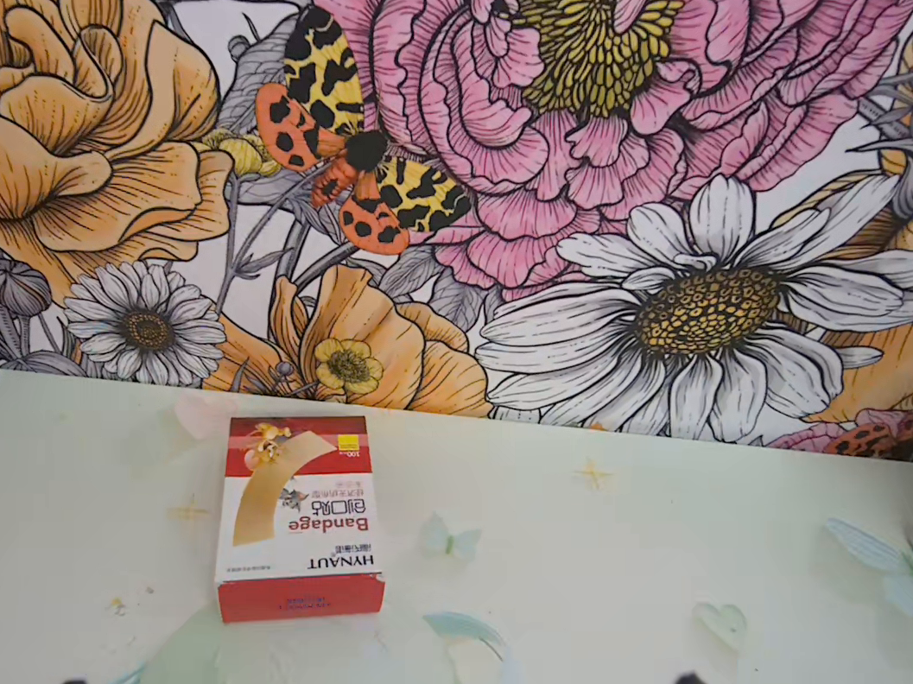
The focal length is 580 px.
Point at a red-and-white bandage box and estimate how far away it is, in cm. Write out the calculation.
Location: (302, 516)
Opposite edges: (291, 417), (301, 617)
Span in the image = √((301 − 291)² + (617 − 417)²) = 200 px
Real span ≈ 13.7 cm
Distance from the camera = focal length × real span ÷ span in the image = 580 × 13.7 ÷ 200 = 39.7 cm
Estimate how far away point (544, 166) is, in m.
0.394
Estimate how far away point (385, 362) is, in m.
0.502
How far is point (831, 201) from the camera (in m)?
0.407
